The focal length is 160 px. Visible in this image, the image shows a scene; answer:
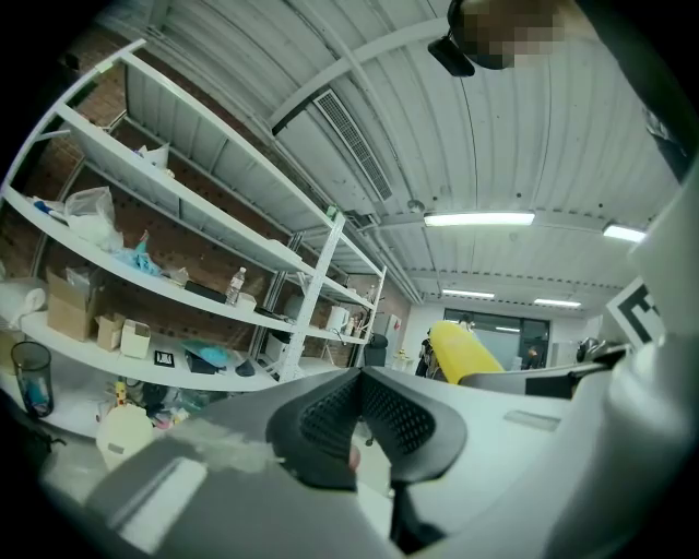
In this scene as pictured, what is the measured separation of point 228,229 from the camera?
822 millimetres

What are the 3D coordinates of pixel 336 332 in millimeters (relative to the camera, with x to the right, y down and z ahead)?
(-139, 449, 1461)

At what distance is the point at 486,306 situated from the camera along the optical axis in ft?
12.921

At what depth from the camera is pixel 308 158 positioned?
1.406m

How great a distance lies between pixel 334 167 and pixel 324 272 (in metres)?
1.106

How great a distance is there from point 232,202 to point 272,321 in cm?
109.2

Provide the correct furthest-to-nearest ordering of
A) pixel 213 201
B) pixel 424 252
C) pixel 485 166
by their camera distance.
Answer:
pixel 424 252 > pixel 485 166 > pixel 213 201

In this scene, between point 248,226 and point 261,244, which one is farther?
point 248,226

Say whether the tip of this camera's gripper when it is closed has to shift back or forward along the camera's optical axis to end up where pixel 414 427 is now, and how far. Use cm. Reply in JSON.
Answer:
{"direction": "back", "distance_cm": 4.9}

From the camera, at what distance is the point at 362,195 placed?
173.1 cm

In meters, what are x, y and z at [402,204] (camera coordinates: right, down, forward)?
(0.683, -1.072, 2.066)

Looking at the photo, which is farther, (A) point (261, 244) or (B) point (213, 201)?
(B) point (213, 201)

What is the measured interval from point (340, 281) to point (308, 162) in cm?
150.7

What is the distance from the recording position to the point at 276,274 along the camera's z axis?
4.945ft

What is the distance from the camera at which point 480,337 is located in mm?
3811

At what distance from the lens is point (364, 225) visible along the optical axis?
226.6 centimetres

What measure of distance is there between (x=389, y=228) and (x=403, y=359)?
2.666 metres

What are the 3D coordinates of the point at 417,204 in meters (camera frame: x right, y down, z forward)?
(0.663, -0.797, 1.511)

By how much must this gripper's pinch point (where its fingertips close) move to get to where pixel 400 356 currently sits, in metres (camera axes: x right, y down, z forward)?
(1.017, 1.515, 3.167)

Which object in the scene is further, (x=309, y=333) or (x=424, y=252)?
(x=424, y=252)

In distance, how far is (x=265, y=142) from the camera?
4.089ft

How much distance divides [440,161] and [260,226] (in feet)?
6.148

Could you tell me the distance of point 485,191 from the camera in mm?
1389

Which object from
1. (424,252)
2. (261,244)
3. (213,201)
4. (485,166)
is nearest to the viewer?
(261,244)

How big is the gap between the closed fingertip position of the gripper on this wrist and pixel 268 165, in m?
1.117

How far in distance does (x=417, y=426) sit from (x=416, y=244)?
9.851 feet

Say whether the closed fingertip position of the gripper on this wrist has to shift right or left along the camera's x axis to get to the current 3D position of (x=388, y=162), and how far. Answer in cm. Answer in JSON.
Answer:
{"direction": "right", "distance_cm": 38.4}
